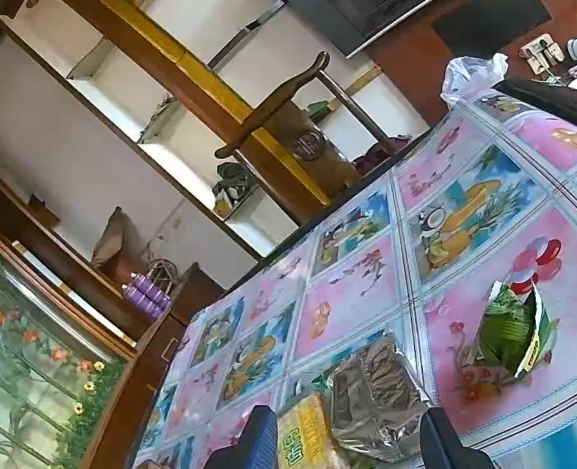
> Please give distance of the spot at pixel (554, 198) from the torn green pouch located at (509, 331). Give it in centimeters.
12.9
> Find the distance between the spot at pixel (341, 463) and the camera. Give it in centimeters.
20.0
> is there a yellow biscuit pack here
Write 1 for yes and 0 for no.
1
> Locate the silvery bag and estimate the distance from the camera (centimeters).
(376, 396), 21.5 cm
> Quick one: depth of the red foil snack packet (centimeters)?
Not in the image
